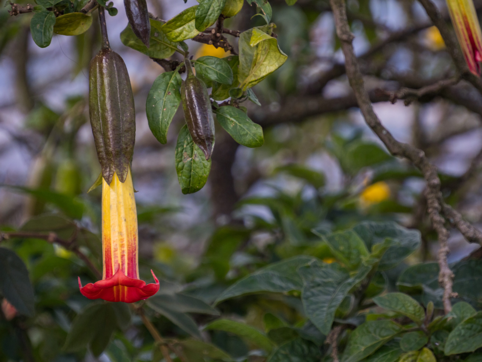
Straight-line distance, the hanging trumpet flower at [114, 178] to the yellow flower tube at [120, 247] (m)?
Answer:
It comes to 0.05 m.
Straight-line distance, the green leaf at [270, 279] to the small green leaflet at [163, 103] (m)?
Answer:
It comes to 0.22 m.
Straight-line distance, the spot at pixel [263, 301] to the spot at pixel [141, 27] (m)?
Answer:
It comes to 0.47 m.
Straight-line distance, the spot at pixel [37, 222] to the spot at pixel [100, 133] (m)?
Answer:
It comes to 0.23 m.
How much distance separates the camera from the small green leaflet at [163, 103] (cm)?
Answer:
47 cm.
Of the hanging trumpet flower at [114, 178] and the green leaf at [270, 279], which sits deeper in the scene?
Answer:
The green leaf is further.
